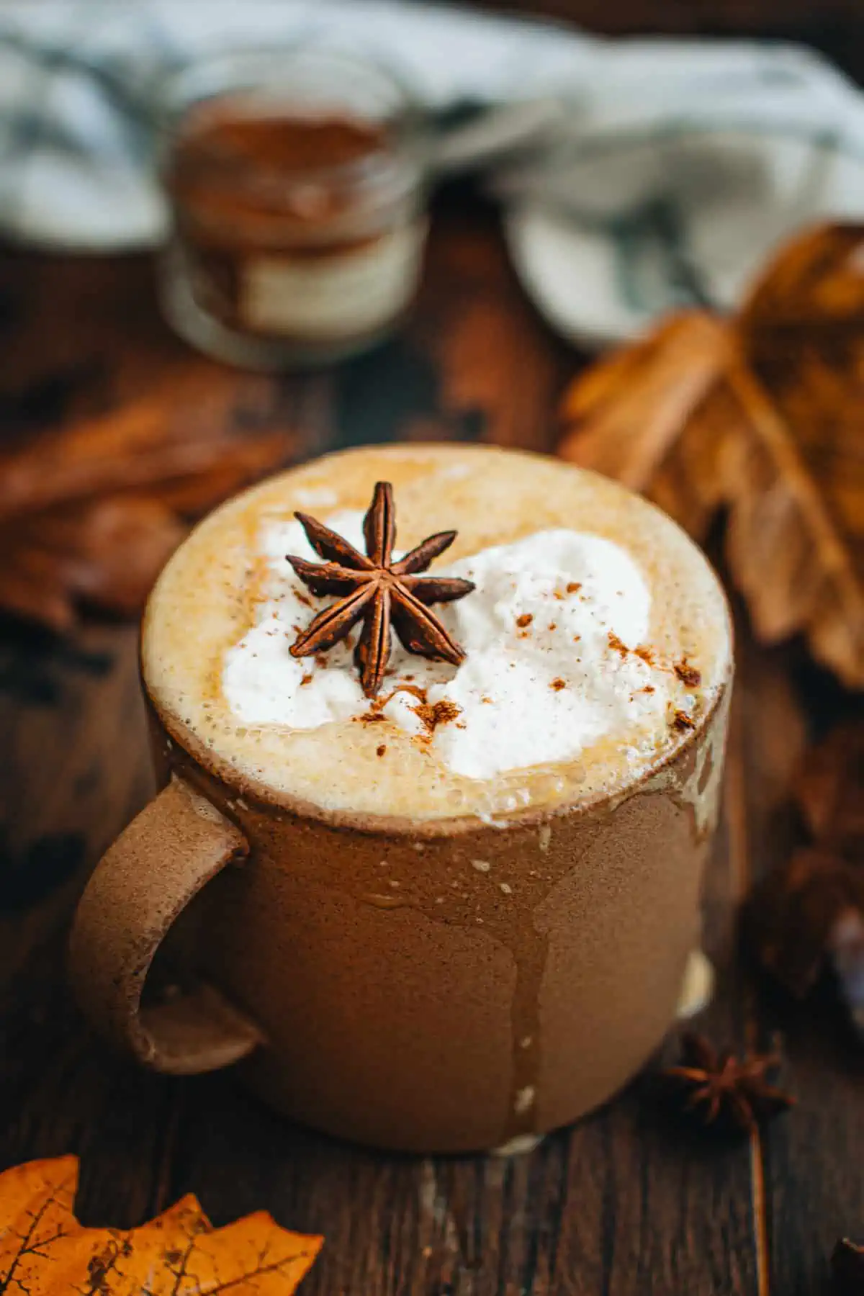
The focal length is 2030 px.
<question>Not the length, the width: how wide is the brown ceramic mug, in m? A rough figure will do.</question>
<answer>0.09</answer>
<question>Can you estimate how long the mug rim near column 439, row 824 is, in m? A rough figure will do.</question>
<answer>0.08</answer>
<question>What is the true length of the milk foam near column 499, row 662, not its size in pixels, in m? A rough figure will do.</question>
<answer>0.09</answer>
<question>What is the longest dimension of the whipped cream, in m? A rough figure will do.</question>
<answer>0.06</answer>
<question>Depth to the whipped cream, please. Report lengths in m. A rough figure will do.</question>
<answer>0.29</answer>
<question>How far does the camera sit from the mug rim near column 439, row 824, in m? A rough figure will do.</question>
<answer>0.27</answer>
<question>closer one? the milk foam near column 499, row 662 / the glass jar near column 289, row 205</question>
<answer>milk foam</answer>
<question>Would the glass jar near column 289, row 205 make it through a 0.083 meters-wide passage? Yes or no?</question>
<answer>Yes.</answer>
